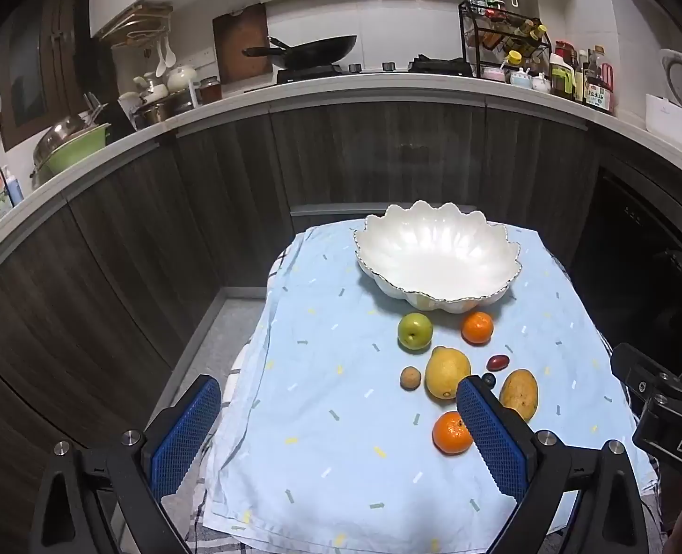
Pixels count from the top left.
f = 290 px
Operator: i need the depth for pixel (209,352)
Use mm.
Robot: 993mm
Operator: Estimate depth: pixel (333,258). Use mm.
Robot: 544mm
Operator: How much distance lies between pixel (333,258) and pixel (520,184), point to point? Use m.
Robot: 0.619m
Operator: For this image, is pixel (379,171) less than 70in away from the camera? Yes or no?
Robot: yes
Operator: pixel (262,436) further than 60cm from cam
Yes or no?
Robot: no
